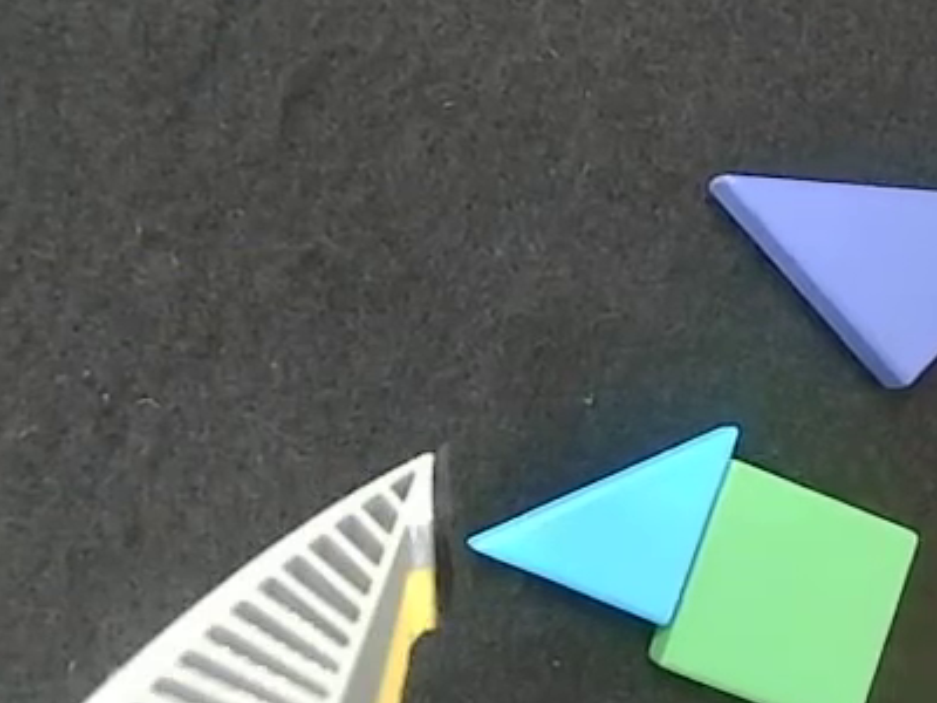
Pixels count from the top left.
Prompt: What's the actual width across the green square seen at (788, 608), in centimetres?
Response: 3.4

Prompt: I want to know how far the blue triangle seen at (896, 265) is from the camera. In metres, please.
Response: 0.178

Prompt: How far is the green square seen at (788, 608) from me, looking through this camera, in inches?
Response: 6.6

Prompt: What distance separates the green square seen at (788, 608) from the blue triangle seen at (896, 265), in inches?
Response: 2.3

